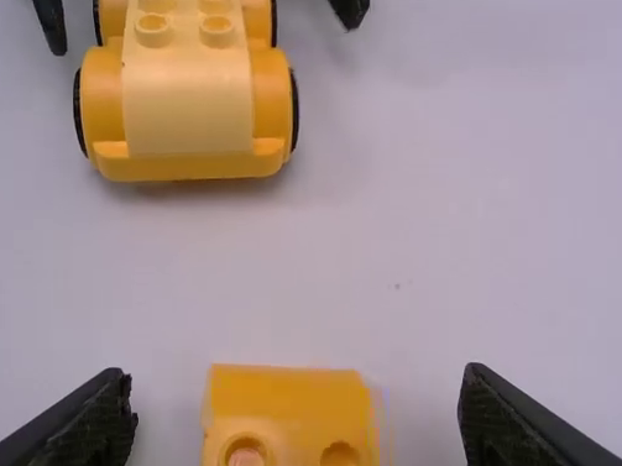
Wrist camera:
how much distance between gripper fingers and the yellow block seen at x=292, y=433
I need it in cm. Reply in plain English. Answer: About 1.0 cm.
